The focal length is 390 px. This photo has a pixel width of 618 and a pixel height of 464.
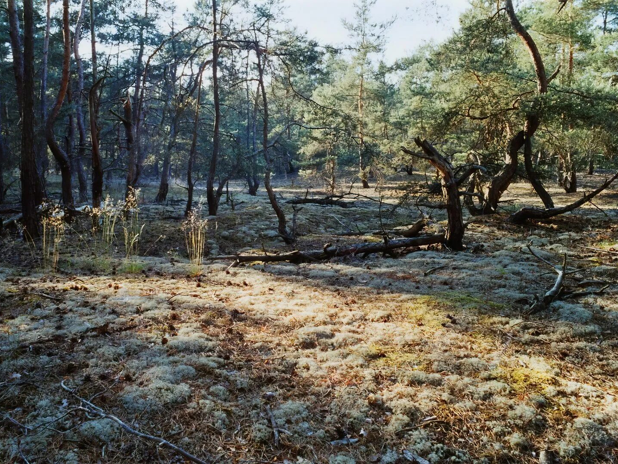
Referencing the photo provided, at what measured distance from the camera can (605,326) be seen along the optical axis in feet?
12.1

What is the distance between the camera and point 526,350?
10.9 ft

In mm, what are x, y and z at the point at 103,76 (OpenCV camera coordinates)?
(-3910, -2947, 7275)

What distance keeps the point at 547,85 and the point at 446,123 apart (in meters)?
2.38

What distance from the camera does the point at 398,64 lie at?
2543 cm

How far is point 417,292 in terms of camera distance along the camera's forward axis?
488cm

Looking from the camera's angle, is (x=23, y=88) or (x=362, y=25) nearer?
(x=23, y=88)

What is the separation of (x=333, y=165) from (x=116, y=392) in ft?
57.2

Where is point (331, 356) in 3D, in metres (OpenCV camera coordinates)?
(0.18, 1.01, 3.18)

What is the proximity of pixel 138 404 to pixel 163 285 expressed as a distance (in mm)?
2755

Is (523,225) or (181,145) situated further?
(181,145)

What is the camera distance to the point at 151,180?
102ft

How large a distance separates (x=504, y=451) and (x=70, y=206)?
375 inches

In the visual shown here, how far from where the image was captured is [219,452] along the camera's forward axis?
2096 mm

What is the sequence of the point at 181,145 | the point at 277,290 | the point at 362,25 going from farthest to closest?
the point at 362,25 → the point at 181,145 → the point at 277,290

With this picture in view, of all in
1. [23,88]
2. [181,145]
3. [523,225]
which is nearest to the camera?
[23,88]

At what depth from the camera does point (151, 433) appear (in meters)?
2.17

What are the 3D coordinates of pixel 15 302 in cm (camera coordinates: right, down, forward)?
(-294, 70, 380)

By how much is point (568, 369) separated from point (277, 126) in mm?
26593

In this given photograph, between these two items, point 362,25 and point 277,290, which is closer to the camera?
point 277,290

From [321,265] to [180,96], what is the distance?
6.25 meters

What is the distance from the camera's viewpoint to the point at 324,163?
71.0ft

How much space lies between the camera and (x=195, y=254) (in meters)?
6.52
